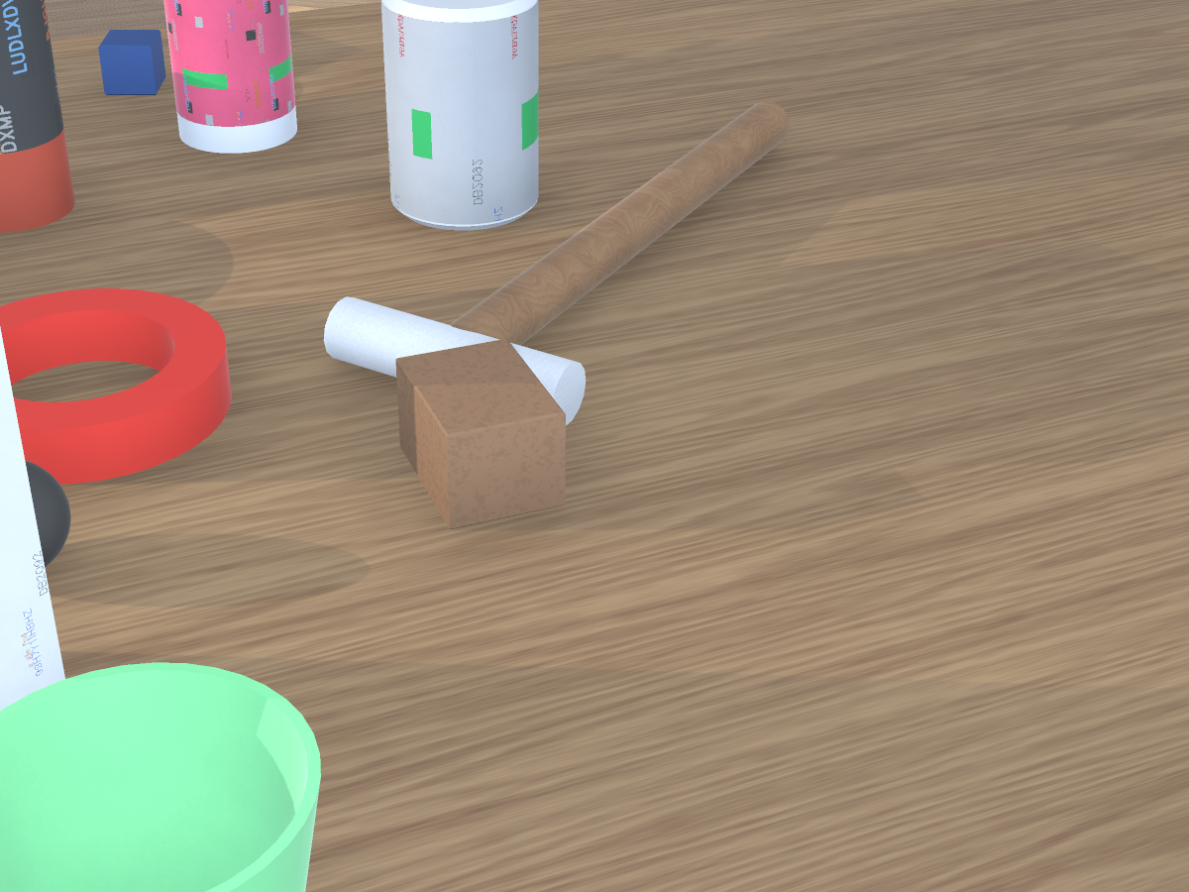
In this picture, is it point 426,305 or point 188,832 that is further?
point 426,305

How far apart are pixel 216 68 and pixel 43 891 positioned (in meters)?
0.562

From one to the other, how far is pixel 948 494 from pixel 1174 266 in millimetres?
247

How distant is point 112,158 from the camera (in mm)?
917

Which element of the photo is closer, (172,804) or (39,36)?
(172,804)

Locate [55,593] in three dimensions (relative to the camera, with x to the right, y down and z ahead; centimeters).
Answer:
(-18.4, 5.0, 59.1)

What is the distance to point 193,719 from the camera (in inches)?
17.23

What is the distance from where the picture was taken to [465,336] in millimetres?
697

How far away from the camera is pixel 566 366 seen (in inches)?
26.66

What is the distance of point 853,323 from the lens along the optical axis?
76.9cm

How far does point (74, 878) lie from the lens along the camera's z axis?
17.42 inches

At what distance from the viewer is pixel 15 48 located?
79.7cm

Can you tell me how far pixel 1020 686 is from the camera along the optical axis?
1.825 feet

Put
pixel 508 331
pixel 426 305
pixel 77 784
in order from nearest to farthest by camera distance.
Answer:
pixel 77 784
pixel 508 331
pixel 426 305

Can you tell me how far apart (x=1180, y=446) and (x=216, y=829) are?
41.7 cm

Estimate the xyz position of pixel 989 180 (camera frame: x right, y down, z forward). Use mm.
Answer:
(207, -139, 909)

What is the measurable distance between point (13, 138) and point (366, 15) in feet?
1.191
